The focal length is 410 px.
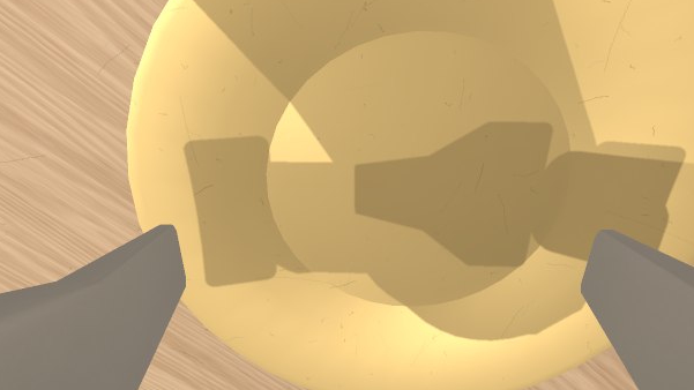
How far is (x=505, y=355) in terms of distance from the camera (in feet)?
0.49

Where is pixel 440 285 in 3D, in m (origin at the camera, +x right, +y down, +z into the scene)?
(0.034, 0.033, 0.150)

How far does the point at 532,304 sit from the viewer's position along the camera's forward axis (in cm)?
14.5

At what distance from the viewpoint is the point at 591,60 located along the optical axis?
0.11 m

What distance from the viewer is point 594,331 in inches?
5.54

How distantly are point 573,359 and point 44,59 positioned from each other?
197 millimetres

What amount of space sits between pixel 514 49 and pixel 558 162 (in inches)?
1.51

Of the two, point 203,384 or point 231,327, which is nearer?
point 231,327

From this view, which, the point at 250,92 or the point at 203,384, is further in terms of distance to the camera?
the point at 203,384

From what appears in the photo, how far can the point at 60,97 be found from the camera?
0.13m

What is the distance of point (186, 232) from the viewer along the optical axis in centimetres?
13.1

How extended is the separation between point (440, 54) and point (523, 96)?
0.03m

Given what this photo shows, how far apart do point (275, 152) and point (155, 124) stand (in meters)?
0.04

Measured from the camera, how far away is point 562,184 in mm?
130

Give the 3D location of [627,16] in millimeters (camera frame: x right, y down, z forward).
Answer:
(68, -43, 100)

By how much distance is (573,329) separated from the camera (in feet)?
0.47

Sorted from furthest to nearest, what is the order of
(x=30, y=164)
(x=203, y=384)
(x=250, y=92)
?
(x=203, y=384) > (x=30, y=164) > (x=250, y=92)
